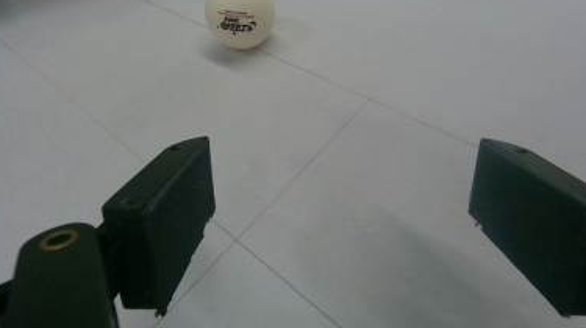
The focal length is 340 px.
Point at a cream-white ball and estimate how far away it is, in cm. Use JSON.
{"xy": [238, 2], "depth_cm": 18.2}
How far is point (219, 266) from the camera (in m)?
0.125
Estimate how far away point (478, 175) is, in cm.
9.2
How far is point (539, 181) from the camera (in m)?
0.071
